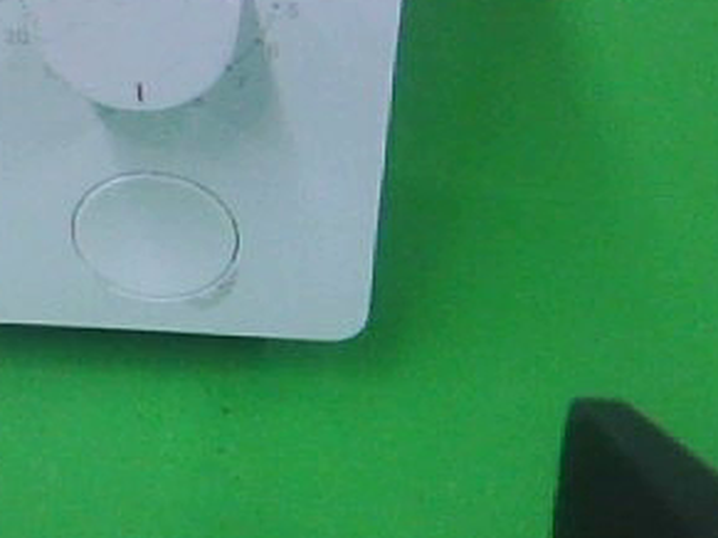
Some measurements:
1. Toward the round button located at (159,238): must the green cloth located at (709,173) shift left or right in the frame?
left
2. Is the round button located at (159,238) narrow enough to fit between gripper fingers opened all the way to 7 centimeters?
yes
